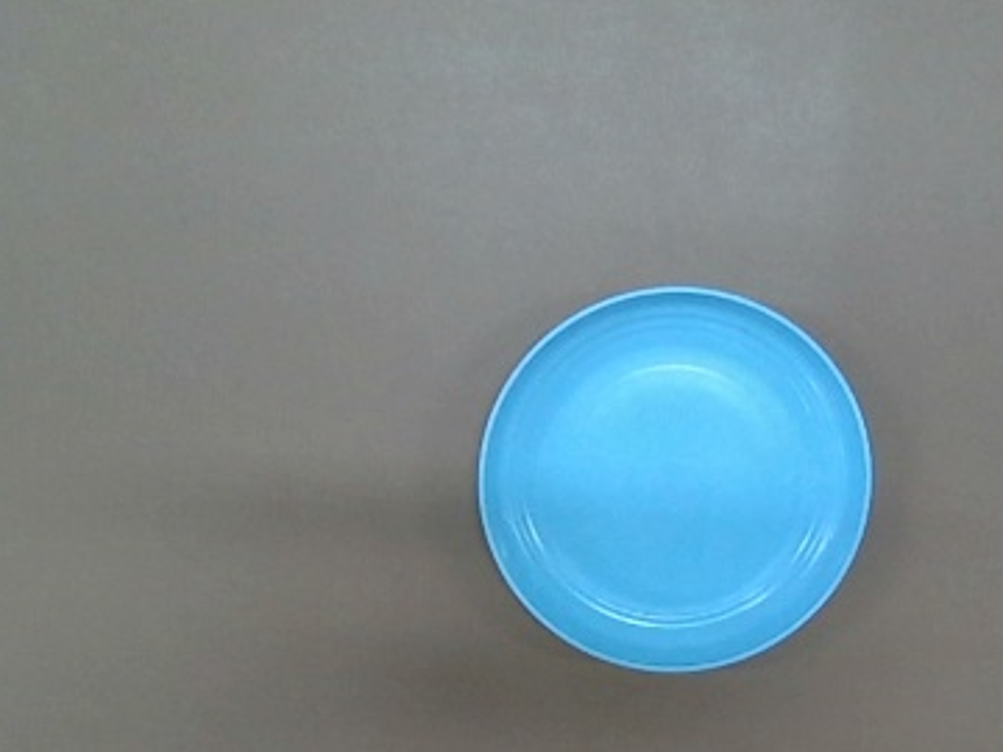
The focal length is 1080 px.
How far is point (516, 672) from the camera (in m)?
0.591
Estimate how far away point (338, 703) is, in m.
0.594
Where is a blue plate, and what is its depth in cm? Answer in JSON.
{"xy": [675, 480], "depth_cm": 56.1}
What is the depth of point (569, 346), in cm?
53.7
